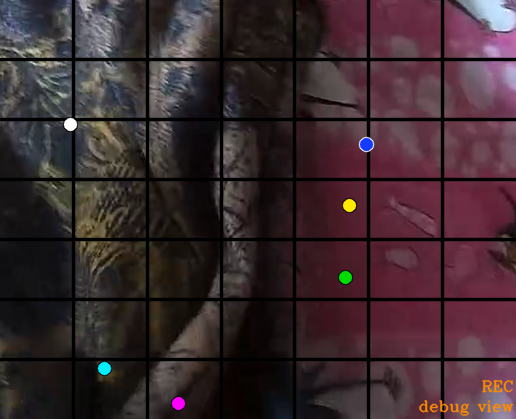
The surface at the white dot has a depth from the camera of 0.155 meters.
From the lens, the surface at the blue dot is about 0.186 meters away.
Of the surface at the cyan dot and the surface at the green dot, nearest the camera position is the surface at the cyan dot.
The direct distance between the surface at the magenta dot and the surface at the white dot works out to 0.100 meters.
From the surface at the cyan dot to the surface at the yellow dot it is 0.103 meters.
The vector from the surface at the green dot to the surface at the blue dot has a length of 0.053 meters.
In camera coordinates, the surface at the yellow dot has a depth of 0.176 meters.
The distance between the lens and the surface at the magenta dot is 0.105 meters.
